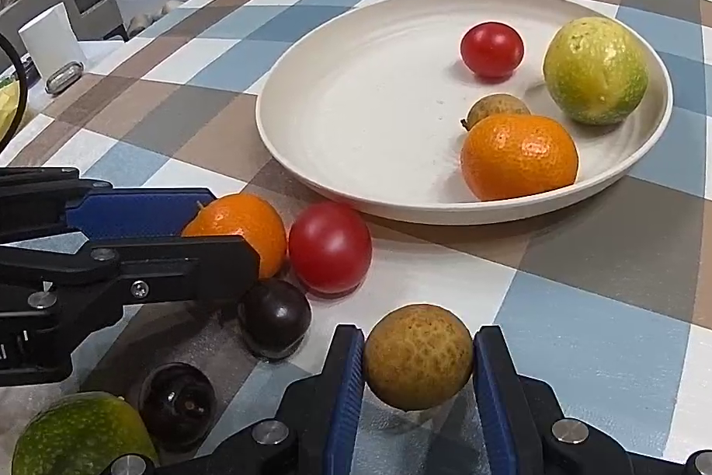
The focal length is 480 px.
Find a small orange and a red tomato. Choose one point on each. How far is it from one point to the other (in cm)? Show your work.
Small orange: pixel (512, 156), depth ≈ 15.3 cm
Red tomato: pixel (327, 244), depth ≈ 14.9 cm
Gap in the image plane ≈ 6.6 cm
Depth gap = 15.3 - 14.9 = 0.4 cm
Total distance = sqrt(gap in the image plane^2 + depth gap^2) = sqrt(6.6^2 + 0.4^2) = 6.6 cm
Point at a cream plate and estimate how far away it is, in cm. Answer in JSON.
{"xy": [362, 107], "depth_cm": 23.8}
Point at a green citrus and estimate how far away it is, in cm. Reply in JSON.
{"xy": [595, 68], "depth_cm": 17.7}
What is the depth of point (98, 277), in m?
0.100
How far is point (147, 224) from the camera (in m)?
0.156
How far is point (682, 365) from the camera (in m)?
0.129
